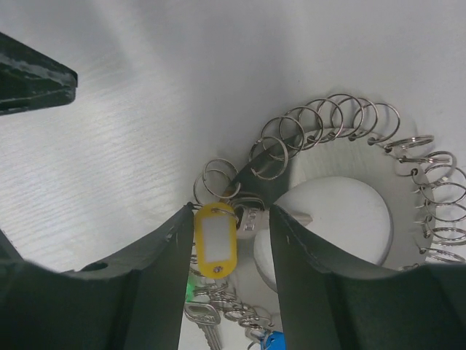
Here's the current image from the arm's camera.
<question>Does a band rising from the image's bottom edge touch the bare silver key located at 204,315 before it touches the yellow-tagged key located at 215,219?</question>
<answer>yes</answer>
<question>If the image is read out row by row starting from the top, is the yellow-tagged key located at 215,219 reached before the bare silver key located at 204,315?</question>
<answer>yes</answer>
